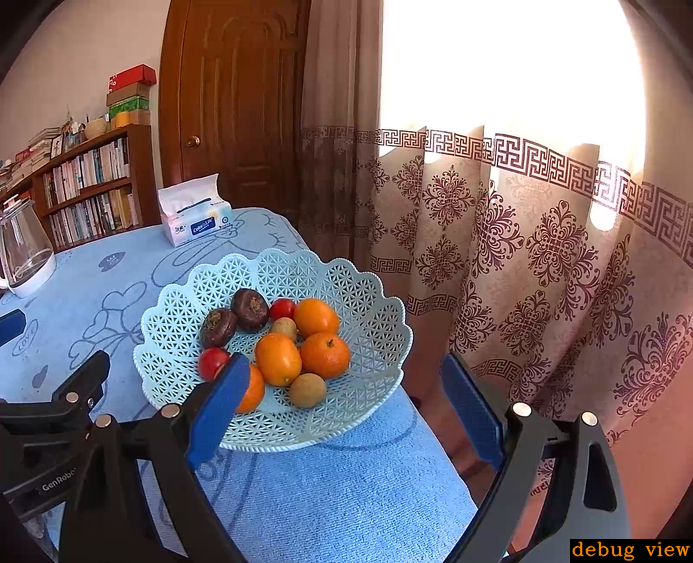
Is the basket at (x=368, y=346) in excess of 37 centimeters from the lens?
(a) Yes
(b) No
(b)
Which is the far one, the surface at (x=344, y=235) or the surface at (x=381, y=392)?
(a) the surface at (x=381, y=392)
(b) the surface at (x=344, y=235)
(b)
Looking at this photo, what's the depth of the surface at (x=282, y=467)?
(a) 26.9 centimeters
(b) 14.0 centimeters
(b)
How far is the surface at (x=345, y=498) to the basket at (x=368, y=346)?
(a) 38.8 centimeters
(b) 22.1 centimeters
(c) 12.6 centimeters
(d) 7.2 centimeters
(c)
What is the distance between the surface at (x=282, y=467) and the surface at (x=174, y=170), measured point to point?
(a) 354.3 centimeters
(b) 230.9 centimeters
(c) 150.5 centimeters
(c)
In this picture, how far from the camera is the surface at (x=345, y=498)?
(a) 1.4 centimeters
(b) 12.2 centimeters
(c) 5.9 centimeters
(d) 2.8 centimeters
(b)
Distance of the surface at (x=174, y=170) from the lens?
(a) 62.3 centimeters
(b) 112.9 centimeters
(b)
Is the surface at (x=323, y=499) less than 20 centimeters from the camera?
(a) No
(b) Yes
(b)
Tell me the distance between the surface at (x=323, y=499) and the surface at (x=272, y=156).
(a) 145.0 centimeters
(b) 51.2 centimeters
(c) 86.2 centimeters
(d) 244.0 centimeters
(a)
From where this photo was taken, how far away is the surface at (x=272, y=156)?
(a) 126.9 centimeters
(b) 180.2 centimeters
(a)
